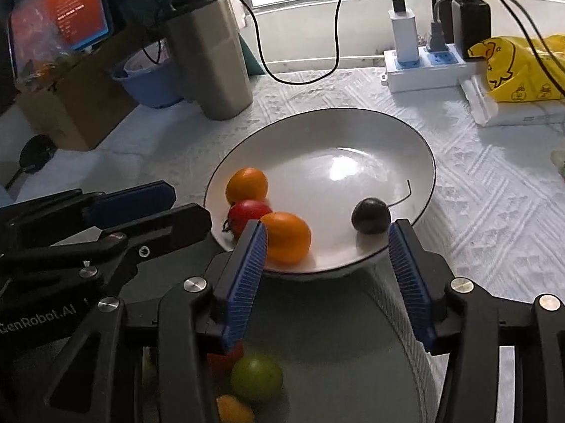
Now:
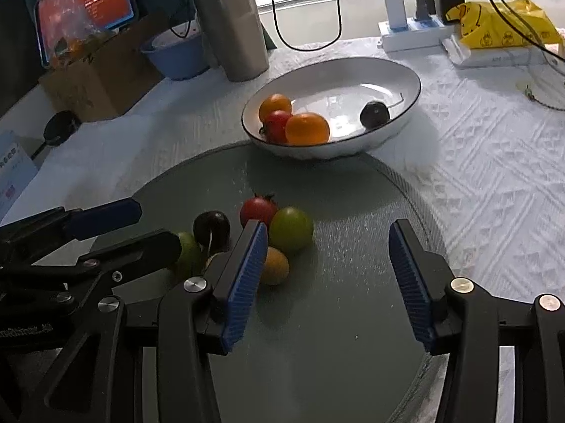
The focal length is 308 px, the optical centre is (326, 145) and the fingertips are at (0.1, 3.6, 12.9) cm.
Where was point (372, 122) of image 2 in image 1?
[368, 229]
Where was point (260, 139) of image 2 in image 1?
[224, 237]
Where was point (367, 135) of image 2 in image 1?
[359, 264]
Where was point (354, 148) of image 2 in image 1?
[343, 273]
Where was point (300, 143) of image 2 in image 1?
[275, 258]
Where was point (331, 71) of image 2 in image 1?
[322, 125]
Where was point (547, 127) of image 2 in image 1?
out of view
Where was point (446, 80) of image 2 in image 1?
[465, 146]
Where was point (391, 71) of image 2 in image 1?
[397, 135]
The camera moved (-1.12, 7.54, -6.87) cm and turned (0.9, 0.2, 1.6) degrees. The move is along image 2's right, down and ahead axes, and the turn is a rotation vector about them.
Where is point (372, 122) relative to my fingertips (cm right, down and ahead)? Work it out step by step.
In image 1: (368, 229)
Lens distortion: small
Corrected for the turn = (368, 229) rotated by (-0.9, -0.2, -1.6) degrees = (369, 233)
Shift in y = 233 - 122 = 111 px
Pixels from centre = 233 - 145 = 88 px
Depth = (focal length × move down - pixels from centre × move ahead) / shift = (308 × 7.54 - 88 × (-6.87)) / 111 = (2322.32 - (-604.56)) / 111 = 2926.88 / 111 = 26.4 cm
Right of the camera = (x - centre x) × depth / focal length = (372 - 326) × 26.4 / 308 = 3.9 cm
Down from the camera = (y - centre y) × depth / focal length = (122 - 145) × 26.4 / 308 = -2.0 cm
From the fingertips = (right, down, depth) - fingertips = (3.9, -2.0, 26.4) - (0.1, 3.6, 12.9) = (3.8, -5.6, 13.5) cm
Between the fingers? no
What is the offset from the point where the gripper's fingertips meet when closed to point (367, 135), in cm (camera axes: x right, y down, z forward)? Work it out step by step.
In image 1: (359, 264)
Lens distortion: small
Corrected for the turn = (359, 264) rotated by (-0.9, -0.2, -1.6) degrees = (362, 269)
Shift in y = 269 - 135 = 134 px
Pixels from centre = 269 - 145 = 124 px
Depth = (focal length × move down - pixels from centre × move ahead) / shift = (308 × 7.54 - 124 × (-6.87)) / 134 = (2322.32 - (-851.88)) / 134 = 3174.2 / 134 = 23.7 cm
Right of the camera = (x - centre x) × depth / focal length = (367 - 326) × 23.7 / 308 = 3.2 cm
Down from the camera = (y - centre y) × depth / focal length = (135 - 145) × 23.7 / 308 = -0.8 cm
From the fingertips = (right, down, depth) - fingertips = (3.2, -0.8, 23.7) - (0.1, 3.6, 12.9) = (3.1, -4.4, 10.8) cm
Between the fingers? no
